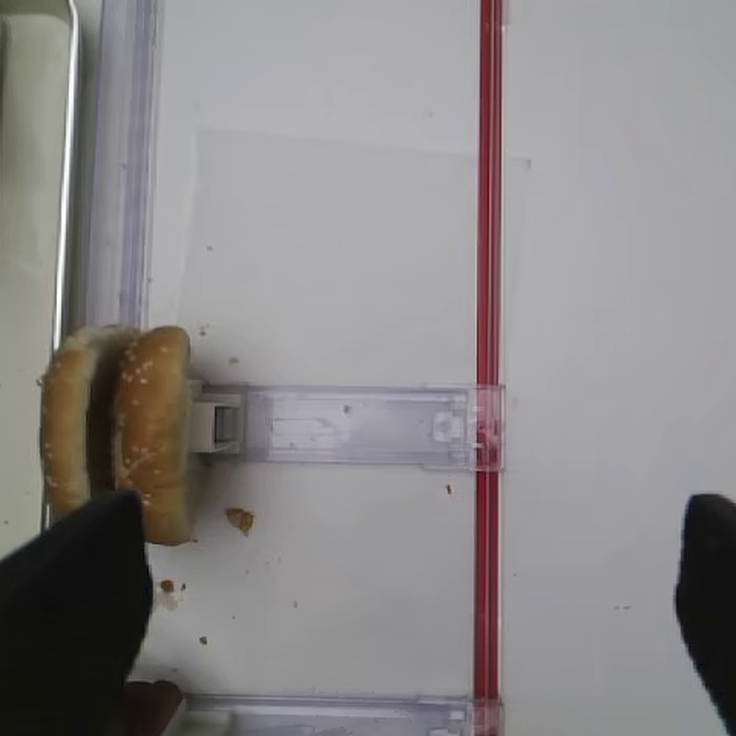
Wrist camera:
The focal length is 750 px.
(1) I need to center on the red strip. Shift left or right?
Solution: right
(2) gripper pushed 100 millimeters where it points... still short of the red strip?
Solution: yes
